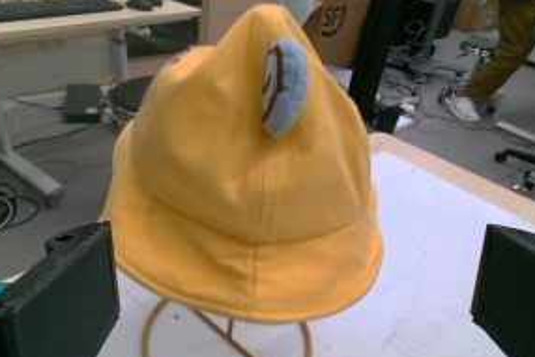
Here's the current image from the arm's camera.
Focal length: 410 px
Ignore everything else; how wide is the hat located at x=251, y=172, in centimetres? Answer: roughly 14.6 centimetres
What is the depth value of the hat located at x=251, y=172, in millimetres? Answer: roughly 196 millimetres
